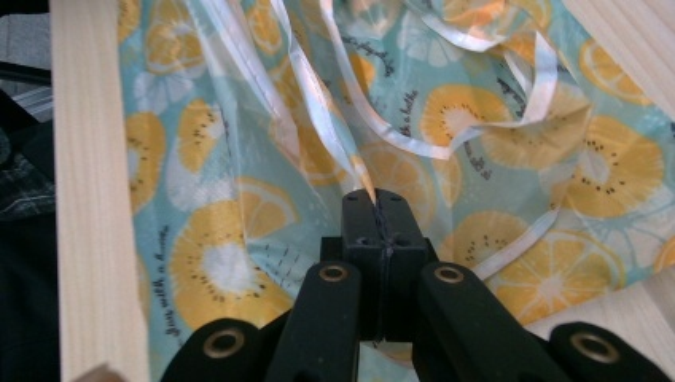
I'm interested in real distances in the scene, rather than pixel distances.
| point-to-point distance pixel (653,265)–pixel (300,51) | 18.7 cm. |
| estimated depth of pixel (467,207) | 16.6 cm. |
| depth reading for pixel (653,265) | 13.9 cm. |
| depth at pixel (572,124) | 17.7 cm. |
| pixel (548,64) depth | 18.9 cm. |
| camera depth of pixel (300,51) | 18.6 cm. |
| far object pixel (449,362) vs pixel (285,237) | Pixel (285,237). |
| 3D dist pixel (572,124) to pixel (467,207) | 7.3 cm. |
